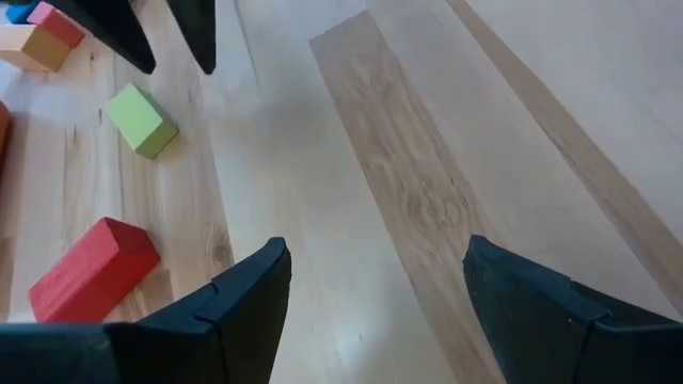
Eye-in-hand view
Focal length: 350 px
What would you say the width of the green block at (140,121) is?
32 mm

Which has the larger depth value, the red block at (94,270) or the green block at (140,121)?
The green block

